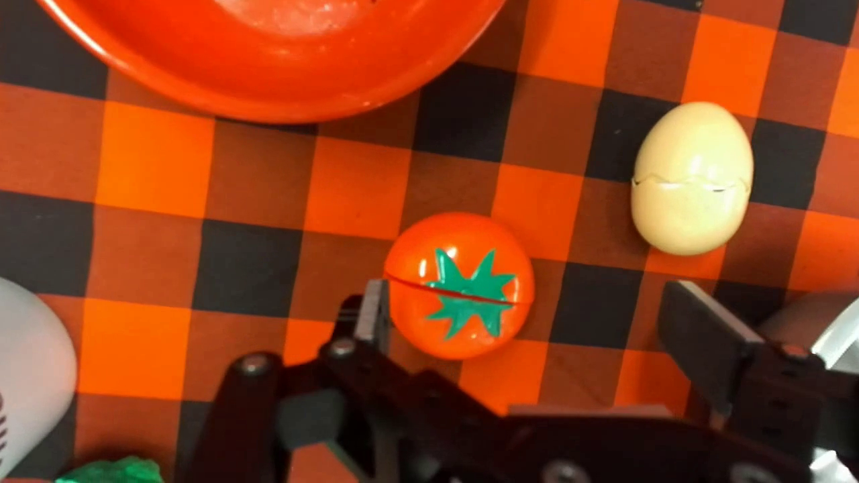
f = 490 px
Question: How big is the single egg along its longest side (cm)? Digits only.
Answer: 6.3

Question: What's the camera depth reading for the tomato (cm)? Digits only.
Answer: 18.4

